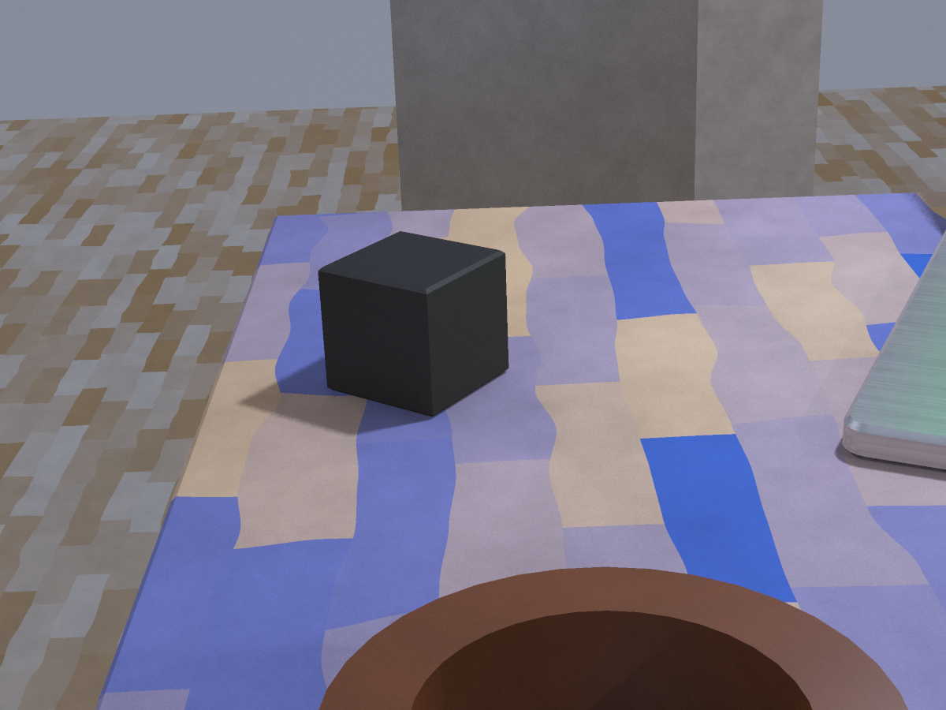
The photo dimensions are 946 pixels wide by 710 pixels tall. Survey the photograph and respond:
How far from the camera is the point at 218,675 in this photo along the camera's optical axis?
15.35 inches

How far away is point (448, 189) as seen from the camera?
2423mm

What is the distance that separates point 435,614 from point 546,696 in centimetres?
3.0

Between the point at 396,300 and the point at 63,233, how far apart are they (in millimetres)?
3394

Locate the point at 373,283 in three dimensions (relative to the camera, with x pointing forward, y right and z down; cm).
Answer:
(51.9, -3.4, -2.4)

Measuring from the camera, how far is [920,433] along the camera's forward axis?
475mm

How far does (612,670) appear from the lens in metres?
0.328

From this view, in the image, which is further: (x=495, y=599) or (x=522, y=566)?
(x=522, y=566)

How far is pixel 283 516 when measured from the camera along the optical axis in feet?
1.527

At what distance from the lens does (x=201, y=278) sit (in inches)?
134.72

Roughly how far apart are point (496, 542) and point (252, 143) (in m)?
4.121

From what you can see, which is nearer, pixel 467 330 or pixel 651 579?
pixel 651 579

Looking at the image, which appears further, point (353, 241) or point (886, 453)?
point (353, 241)

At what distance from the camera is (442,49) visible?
92.00 inches

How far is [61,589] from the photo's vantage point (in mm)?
2222

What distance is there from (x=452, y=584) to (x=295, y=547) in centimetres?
5.1

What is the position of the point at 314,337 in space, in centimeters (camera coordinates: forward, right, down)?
(59.7, -6.1, -0.7)
